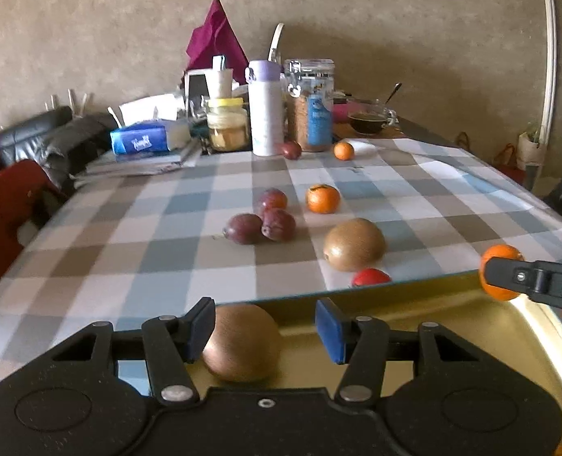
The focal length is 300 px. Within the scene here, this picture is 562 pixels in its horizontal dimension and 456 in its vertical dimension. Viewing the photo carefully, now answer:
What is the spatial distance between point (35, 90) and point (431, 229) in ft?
7.347

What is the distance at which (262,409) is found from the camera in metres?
0.055

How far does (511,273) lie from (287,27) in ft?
5.550

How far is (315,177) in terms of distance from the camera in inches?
19.39

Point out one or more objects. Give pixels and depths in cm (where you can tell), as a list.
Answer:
- plum (292,150): 55.3 cm
- tissue box (139,141): 60.0 cm
- gold tray (449,322)
- brown kiwi (243,342): 17.5 cm
- white bottle (265,107): 54.7 cm
- small red fruit (371,277): 24.1 cm

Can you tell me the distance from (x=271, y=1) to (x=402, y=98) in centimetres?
96.3

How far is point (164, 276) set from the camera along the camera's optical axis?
0.290 metres

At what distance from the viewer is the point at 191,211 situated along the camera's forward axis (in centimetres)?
41.0

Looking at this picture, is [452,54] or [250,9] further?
[452,54]

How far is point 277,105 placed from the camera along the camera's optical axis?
1.818ft

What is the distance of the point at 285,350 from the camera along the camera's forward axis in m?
0.210

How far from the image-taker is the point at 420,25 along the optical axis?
1.401 m

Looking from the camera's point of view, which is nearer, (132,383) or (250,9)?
(132,383)

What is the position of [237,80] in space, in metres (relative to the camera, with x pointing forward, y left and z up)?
(0.922, 0.142, 0.495)

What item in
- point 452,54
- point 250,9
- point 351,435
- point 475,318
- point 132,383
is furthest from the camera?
point 452,54

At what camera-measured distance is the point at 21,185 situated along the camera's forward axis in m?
0.430

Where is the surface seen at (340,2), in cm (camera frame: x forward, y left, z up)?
(133.3, -34.8, 126.7)

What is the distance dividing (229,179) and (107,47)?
5.130 ft
